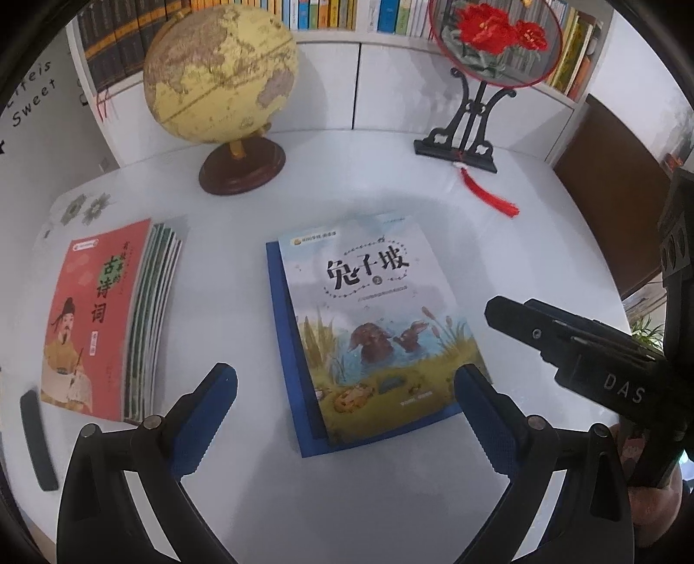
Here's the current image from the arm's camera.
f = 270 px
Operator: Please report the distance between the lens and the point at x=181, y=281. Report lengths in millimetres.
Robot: Approx. 269 millimetres.
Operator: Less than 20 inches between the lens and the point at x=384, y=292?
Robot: Yes.
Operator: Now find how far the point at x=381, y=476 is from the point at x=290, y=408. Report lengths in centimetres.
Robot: Approx. 10.3 centimetres.
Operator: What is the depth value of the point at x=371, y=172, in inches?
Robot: Approx. 14.3 inches.
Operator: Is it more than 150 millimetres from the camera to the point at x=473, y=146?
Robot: Yes.
